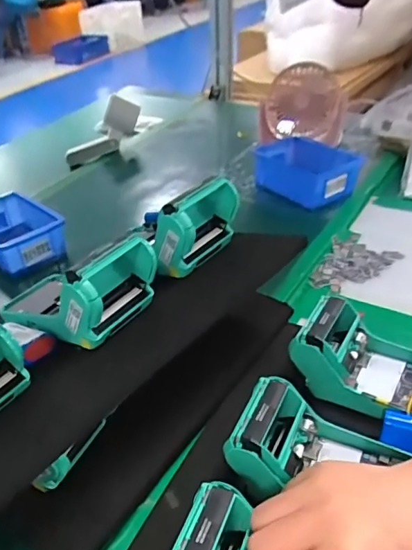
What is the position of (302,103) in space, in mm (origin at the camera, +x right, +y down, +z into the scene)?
(153, -271, 839)

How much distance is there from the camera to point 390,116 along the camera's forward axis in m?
0.893

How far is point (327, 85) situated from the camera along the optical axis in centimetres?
84.0

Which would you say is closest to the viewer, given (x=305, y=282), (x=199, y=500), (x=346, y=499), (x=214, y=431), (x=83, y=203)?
(x=346, y=499)

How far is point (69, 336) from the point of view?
37.2 cm

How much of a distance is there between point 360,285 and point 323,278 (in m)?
0.043

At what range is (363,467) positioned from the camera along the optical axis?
280mm

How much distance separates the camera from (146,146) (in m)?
0.942

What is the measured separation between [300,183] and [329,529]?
564 mm

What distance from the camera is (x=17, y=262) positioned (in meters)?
0.598

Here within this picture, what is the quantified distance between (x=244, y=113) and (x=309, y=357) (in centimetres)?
85.2

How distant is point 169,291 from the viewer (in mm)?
422

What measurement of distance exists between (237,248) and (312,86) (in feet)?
1.601

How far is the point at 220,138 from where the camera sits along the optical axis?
3.464ft

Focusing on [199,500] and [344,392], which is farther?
[344,392]

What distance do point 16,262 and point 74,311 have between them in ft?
0.974

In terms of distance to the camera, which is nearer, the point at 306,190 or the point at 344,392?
the point at 344,392

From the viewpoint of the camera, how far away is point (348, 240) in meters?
0.672

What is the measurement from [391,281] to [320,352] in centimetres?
24.5

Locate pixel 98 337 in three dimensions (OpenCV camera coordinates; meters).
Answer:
(-0.082, 0.048, 0.355)

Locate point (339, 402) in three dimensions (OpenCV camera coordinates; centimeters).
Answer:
(11.6, 11.2, 41.9)

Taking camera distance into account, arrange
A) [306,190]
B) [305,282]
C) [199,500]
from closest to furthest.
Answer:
1. [199,500]
2. [305,282]
3. [306,190]

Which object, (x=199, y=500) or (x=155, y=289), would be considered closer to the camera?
(x=199, y=500)
